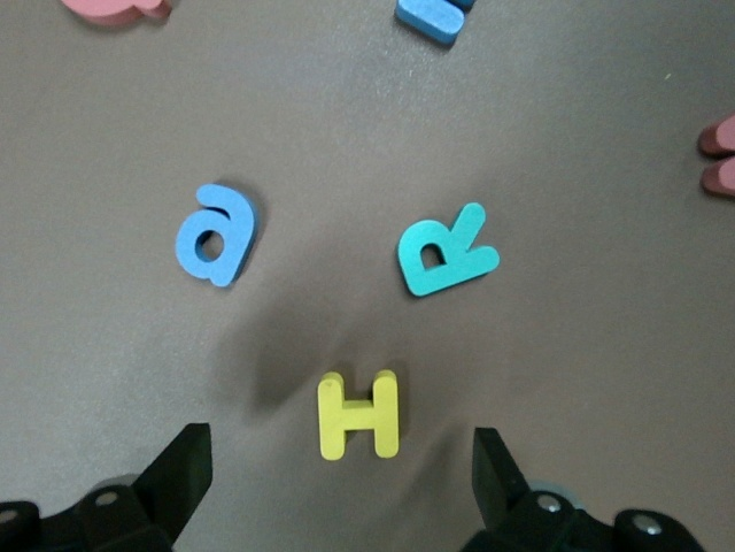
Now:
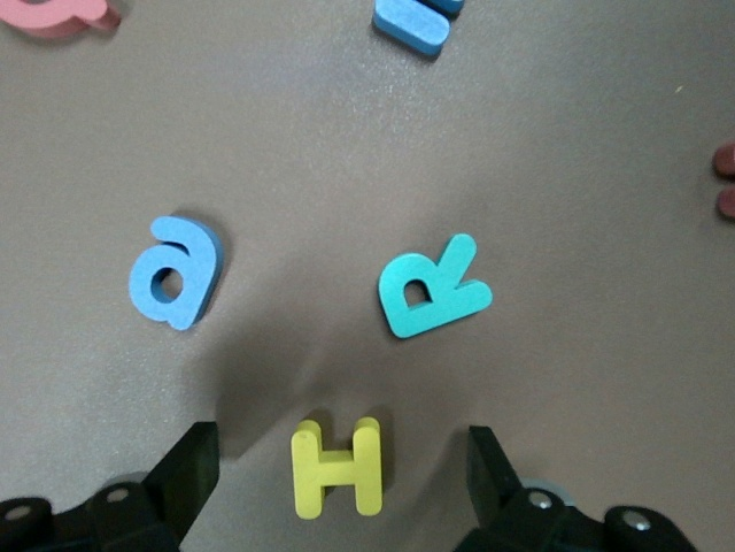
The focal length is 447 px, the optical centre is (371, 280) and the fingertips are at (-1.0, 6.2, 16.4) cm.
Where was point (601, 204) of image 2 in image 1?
[597, 179]
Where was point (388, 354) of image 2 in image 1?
[406, 311]
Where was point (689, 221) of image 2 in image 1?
[676, 195]
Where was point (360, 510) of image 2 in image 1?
[378, 452]
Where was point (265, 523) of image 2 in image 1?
[292, 466]
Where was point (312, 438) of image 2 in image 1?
[337, 386]
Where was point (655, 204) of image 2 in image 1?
[645, 179]
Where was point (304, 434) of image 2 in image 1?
[330, 382]
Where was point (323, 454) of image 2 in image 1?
[345, 402]
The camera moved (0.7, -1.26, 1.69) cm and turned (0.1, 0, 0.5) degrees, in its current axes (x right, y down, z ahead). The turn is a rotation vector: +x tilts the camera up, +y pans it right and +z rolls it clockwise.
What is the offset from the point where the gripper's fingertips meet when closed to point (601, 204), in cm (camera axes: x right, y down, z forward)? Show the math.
Match in image 1: (597, 179)
Lens distortion: small
With the camera's turn undone = (597, 179) rotated by (-0.1, 0, -0.5) degrees = (596, 178)
Parallax in y = 178 - 204 = -26 px
Pixels from centre = 178 - 280 = -102 px
Depth = (focal length * move down - pixels from centre * move ahead) / parallax = (447 * (-1.26) - (-102) * 1.69) / (-26) = (-563.22 - (-172.38)) / (-26) = -390.84 / (-26) = 15.0 cm
Right of the camera = (x - centre x) * depth / focal length = (601 - 371) * 15.0 / 447 = 7.7 cm
Down from the camera = (y - centre y) * depth / focal length = (204 - 280) * 15.0 / 447 = -2.6 cm
Offset = (right, down, depth) - fingertips = (7.7, -2.6, 15.0) - (-1.0, 6.2, 16.4) = (8.7, -8.8, -1.4) cm
If I closed now, would that point be between the fingertips? no
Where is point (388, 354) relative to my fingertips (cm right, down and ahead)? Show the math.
Match in image 1: (406, 311)
Lens distortion: small
With the camera's turn undone = (406, 311) rotated by (-0.1, 0, -0.5) degrees = (406, 311)
Parallax in y = 311 - 354 = -43 px
Pixels from centre = 311 - 280 = 31 px
Depth = (focal length * move down - pixels from centre * move ahead) / parallax = (447 * (-1.26) - 31 * 1.69) / (-43) = (-563.22 - 52.39) / (-43) = -615.61 / (-43) = 14.3 cm
Right of the camera = (x - centre x) * depth / focal length = (388 - 371) * 14.3 / 447 = 0.5 cm
Down from the camera = (y - centre y) * depth / focal length = (354 - 280) * 14.3 / 447 = 2.4 cm
Offset = (right, down, depth) - fingertips = (0.5, 2.4, 14.3) - (-1.0, 6.2, 16.4) = (1.5, -3.8, -2.1) cm
If I closed now, would that point be between the fingertips? no
